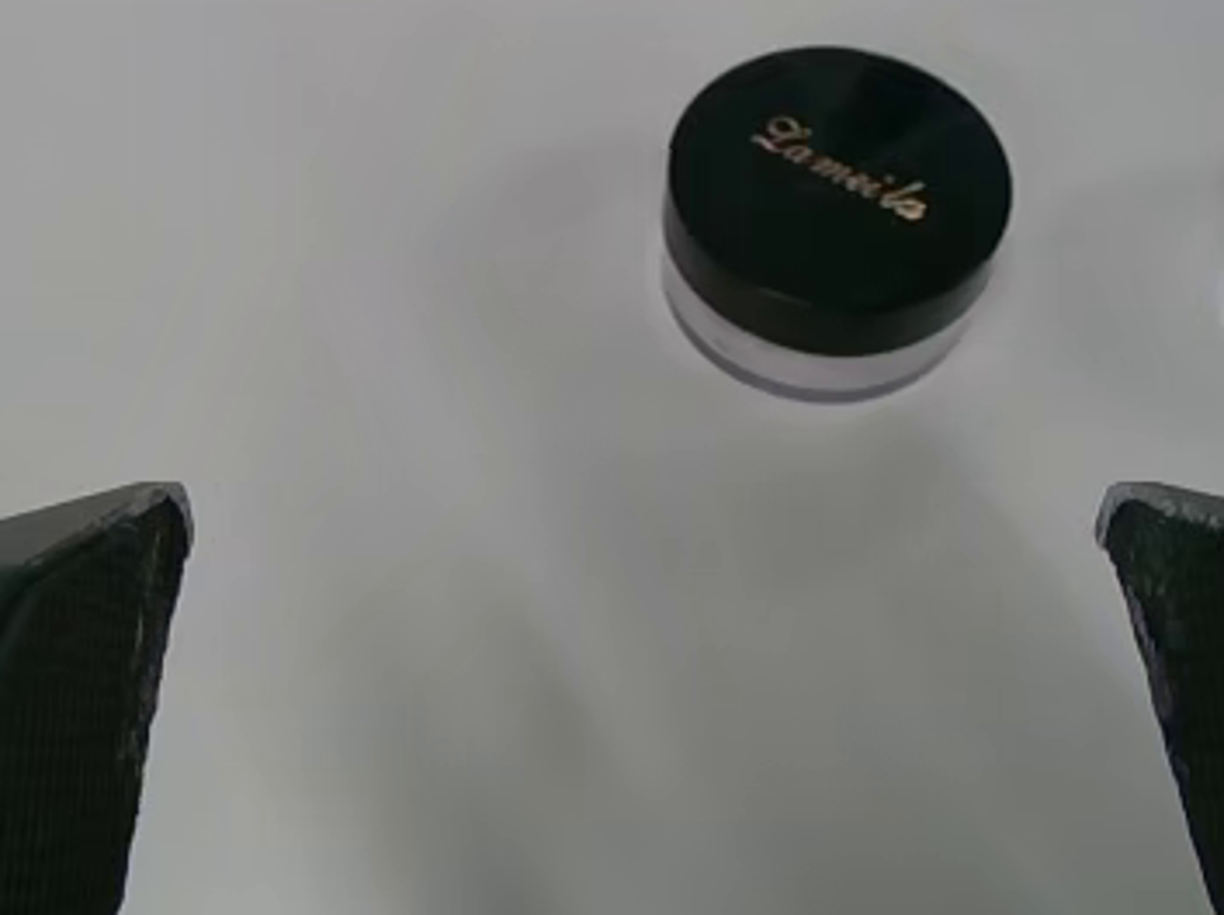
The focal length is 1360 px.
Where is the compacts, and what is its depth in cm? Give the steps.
Position in the image: (837, 220)
Opposite edges: (671, 149), (990, 255)
Size in the image = √((990 − 671)² + (255 − 149)²) = 336 px
Physical size ≈ 5.0 cm
Distance from the camera = focal length × physical size ÷ size in the image = 1360 × 5.0 ÷ 336 = 20.2 cm
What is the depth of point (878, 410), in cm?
21.4
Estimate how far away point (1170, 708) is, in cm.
9.3
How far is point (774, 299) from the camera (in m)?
0.197
